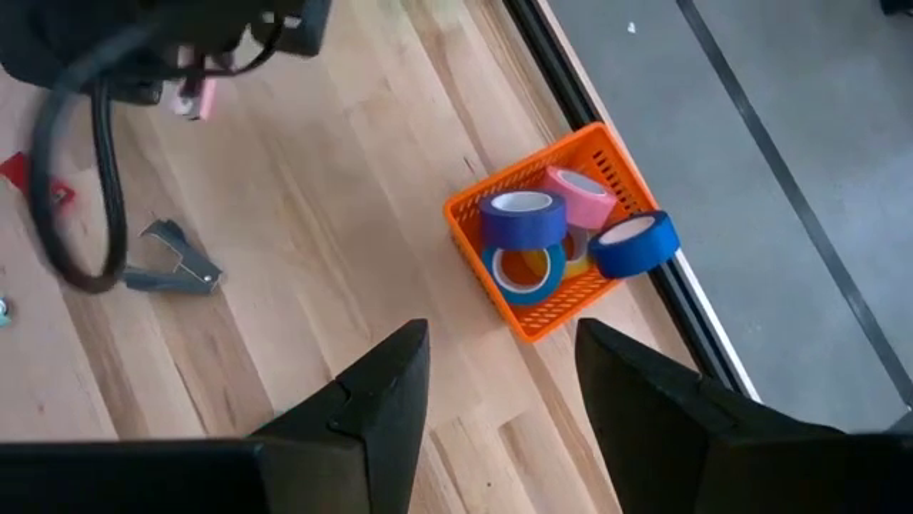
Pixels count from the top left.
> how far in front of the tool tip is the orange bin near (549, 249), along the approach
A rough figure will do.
8 inches
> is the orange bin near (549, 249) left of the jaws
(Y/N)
N
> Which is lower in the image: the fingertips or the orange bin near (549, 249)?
the fingertips
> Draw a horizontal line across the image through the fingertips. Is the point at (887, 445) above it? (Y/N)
N
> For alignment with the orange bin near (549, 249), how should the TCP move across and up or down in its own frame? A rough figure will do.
right 2 inches, down 2 inches
